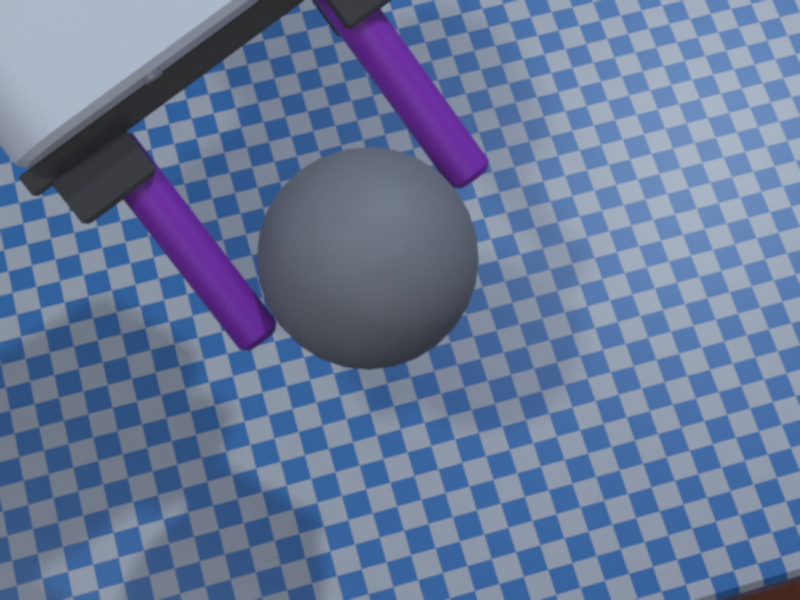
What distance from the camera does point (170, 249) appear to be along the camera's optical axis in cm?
33.3

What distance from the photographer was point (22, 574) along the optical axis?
0.434m

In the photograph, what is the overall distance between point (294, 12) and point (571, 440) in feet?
0.626

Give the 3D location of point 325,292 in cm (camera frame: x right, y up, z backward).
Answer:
(-1.8, 0.2, -32.2)

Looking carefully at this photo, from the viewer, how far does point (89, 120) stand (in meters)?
0.318

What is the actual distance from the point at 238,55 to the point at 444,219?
0.200 m

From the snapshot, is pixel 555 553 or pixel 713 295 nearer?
pixel 555 553

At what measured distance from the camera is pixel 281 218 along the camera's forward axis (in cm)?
33.1

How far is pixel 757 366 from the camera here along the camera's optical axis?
1.518 feet

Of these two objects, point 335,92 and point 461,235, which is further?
point 335,92

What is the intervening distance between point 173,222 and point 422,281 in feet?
0.206

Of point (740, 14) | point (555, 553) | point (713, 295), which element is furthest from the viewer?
point (740, 14)

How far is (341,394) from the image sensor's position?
45.6cm

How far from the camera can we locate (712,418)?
0.456 metres

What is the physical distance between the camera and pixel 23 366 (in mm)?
458

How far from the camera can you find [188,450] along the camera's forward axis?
0.449 metres

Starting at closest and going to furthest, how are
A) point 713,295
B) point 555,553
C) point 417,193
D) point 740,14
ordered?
point 417,193 → point 555,553 → point 713,295 → point 740,14

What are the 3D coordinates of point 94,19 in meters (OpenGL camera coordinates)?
(-0.069, 0.063, -0.305)

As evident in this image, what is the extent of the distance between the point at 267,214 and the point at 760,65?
0.796 ft

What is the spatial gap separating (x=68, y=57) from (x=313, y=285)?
7.6 cm

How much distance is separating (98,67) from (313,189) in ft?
0.190

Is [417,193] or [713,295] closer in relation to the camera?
[417,193]

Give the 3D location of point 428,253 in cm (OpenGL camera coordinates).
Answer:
(0.7, 1.1, -32.3)
